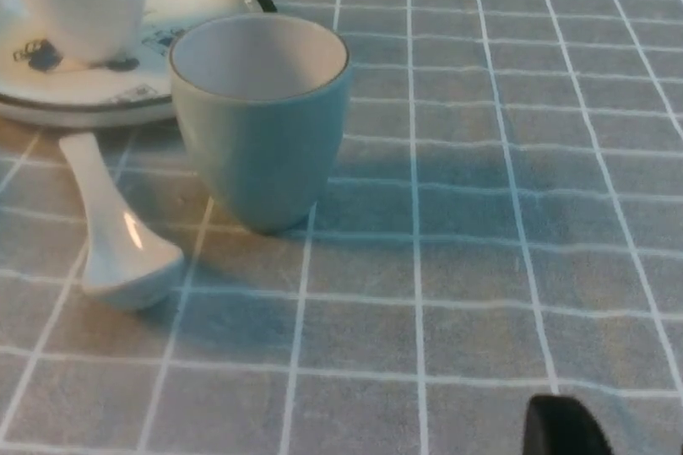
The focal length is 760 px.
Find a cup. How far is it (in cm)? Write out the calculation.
Position in the image: (261, 75)
Opposite edges: (254, 13), (277, 231)
Apparent span = √((277 - 254)² + (231 - 13)²) = 219 px
Actual span ≈ 9.5 cm
Distance from the camera = focal length × actual span / apparent span = 760 × 9.5 / 219 = 33.0 cm
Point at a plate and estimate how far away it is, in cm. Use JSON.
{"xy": [2, 67], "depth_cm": 43.0}
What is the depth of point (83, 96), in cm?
41.4
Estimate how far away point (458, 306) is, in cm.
31.9
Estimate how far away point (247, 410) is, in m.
0.275
